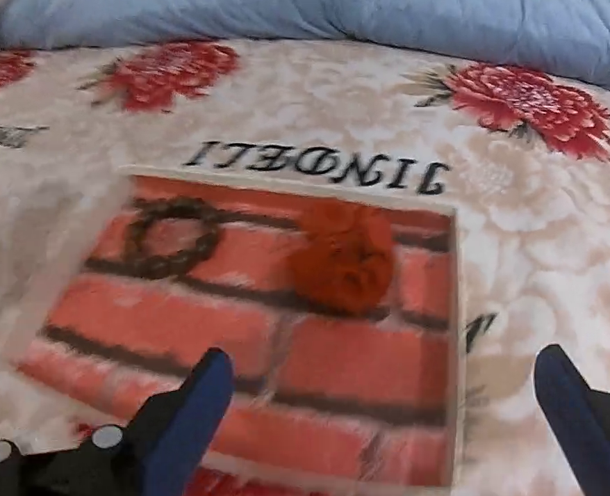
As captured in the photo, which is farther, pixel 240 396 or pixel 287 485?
pixel 240 396

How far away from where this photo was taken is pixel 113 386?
0.28 meters

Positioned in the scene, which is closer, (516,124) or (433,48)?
(516,124)

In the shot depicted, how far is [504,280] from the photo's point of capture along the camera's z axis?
32.5 centimetres

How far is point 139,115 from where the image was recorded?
550 millimetres

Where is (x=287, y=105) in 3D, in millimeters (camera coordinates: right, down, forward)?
(-26, -183, 535)

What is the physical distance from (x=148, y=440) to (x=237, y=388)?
20.9cm

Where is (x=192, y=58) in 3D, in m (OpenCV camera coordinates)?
(-0.203, -0.318, 0.669)

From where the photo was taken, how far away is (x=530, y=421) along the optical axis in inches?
9.48

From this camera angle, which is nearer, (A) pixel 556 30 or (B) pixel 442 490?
(B) pixel 442 490

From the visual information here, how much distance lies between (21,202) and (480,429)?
0.52 m

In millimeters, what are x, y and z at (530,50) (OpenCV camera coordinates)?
(355, -323, 571)

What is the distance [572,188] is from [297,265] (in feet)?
1.00

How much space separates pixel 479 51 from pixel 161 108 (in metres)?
0.51

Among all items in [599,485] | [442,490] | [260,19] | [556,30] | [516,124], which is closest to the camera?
[599,485]

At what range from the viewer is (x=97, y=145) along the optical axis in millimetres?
503

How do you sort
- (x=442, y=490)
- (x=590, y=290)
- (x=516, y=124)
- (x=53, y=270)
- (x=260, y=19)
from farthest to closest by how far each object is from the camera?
1. (x=260, y=19)
2. (x=516, y=124)
3. (x=53, y=270)
4. (x=590, y=290)
5. (x=442, y=490)

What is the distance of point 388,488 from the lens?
0.689ft

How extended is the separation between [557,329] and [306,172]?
27.8 cm

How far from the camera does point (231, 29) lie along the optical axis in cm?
70.5

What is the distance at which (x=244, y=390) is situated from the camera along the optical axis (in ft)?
0.91

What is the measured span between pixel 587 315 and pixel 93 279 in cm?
41.8

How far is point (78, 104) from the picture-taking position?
0.60 metres
